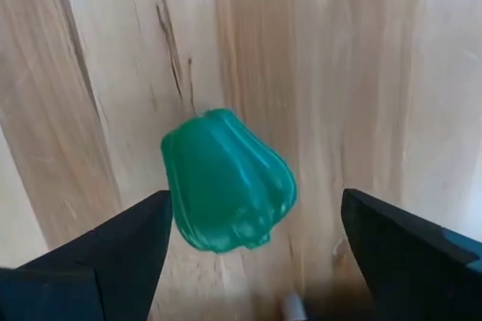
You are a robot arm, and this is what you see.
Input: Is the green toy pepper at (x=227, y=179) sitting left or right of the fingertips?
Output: Left.
